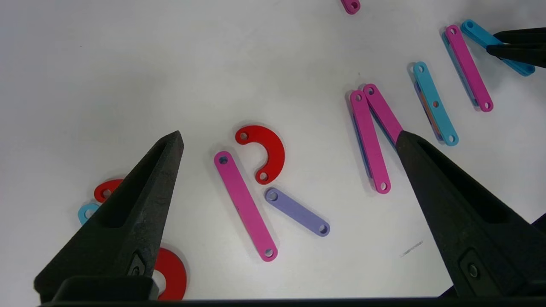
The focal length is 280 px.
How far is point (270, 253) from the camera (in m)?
0.306
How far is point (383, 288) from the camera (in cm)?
33.6
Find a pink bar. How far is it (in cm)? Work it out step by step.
Pixel: (237, 190)
Edges: (219, 152), (272, 260)
Span in pixels = sqrt((272 - 219)^2 + (260 - 152)^2) = 120 px
Physical span: about 13.1 cm
Distance = focal length * physical span / span in pixels = 280 * 13.1 / 120 = 30.6 cm
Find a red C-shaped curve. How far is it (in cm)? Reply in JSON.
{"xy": [258, 134], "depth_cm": 31.1}
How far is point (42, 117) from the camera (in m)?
0.271
